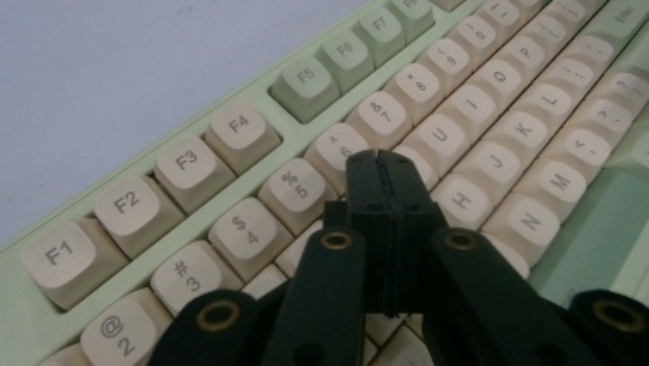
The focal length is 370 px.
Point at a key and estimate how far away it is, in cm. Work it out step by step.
Pixel: (74, 259)
Edges: (48, 230), (94, 287)
Size in pixels = sqrt((94 - 48)^2 + (287 - 230)^2) = 73 px
True size ≈ 1.9 cm
Distance from the camera = focal length * true size / size in pixels = 370 * 1.9 / 73 = 9.6 cm
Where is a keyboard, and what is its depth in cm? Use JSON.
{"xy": [506, 70], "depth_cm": 14.1}
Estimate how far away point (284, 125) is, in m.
0.127
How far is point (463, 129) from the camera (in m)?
0.129
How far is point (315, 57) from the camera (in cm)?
13.2
